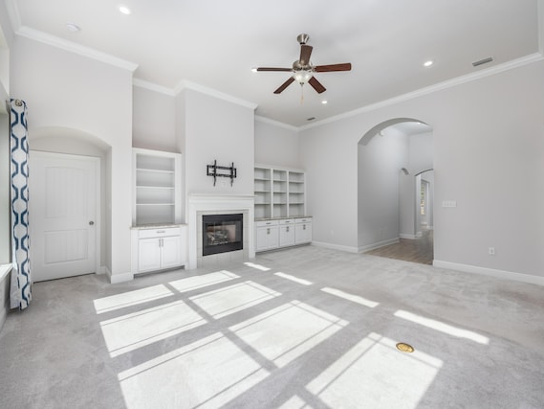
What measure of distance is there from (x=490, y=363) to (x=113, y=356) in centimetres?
301

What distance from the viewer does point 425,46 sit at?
3.59 m

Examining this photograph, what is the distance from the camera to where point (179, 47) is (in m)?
3.57

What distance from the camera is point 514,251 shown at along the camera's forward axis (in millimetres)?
4065

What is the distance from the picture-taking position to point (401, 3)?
280cm

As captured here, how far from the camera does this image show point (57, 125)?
3340 mm

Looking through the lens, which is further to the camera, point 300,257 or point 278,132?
point 278,132

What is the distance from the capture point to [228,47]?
3.58 meters

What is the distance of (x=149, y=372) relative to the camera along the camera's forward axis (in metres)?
1.84

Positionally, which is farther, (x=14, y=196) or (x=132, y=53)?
(x=132, y=53)

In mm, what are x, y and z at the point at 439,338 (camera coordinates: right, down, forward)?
(1544, 1238, 2352)

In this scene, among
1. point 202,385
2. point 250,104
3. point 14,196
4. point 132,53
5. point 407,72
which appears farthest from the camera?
point 250,104

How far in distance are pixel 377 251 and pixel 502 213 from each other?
8.56 feet

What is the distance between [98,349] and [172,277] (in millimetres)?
2009

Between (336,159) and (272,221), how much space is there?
2.32 m

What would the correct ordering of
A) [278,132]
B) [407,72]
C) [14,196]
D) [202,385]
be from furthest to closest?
[278,132] → [407,72] → [14,196] → [202,385]

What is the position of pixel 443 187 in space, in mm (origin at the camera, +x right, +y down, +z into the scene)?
(3212, -325, 4785)

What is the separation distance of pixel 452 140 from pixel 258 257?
14.6 ft

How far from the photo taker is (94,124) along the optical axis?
3637 millimetres

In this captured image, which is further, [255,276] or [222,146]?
[222,146]

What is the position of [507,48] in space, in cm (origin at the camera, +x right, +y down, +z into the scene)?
(334, -222, 364)

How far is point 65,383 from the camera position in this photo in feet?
5.61

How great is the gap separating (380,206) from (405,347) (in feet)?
17.3
